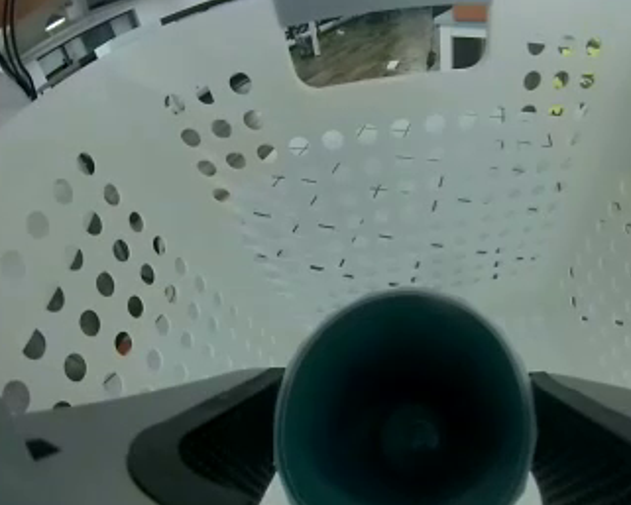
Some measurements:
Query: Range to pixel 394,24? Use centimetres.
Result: 355.8cm.
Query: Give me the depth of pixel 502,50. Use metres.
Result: 0.092m.
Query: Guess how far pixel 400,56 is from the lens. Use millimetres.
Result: 2735mm.
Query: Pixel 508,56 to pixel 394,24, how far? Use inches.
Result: 192.4in.
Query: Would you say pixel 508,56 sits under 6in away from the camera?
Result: Yes.
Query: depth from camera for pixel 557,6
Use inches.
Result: 2.7in.
